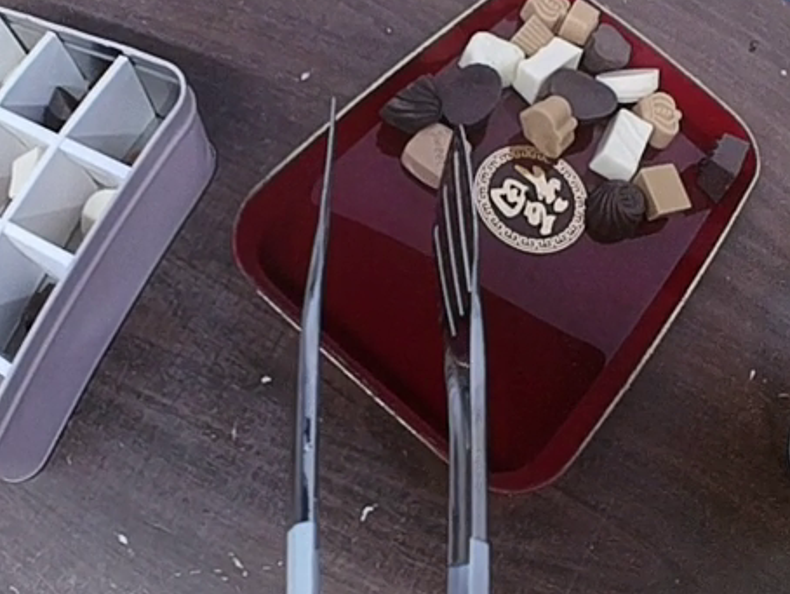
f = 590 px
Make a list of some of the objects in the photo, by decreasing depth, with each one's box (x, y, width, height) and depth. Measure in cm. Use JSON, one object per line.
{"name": "dark brown chocolate", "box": [581, 24, 51, 49], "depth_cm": 26.6}
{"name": "light brown chocolate", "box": [510, 16, 45, 41], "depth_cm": 26.4}
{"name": "white chocolate", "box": [458, 31, 68, 58], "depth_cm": 26.0}
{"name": "light brown chocolate", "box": [633, 92, 49, 58], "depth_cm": 26.0}
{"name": "white chocolate", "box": [595, 68, 64, 37], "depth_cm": 25.9}
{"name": "white chocolate", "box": [513, 38, 70, 67], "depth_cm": 25.8}
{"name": "dark brown chocolate", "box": [546, 68, 72, 56], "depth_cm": 25.5}
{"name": "white chocolate", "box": [588, 110, 65, 71], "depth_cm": 25.4}
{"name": "dark brown chocolate", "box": [435, 63, 68, 64], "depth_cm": 25.2}
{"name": "light brown chocolate", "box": [633, 164, 58, 57], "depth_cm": 24.7}
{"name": "dark brown chocolate", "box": [698, 134, 52, 68], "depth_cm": 24.6}
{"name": "dark brown chocolate", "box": [379, 75, 63, 59], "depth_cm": 24.6}
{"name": "dark brown chocolate", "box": [585, 181, 62, 63], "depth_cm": 24.6}
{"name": "light brown chocolate", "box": [520, 96, 58, 63], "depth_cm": 24.5}

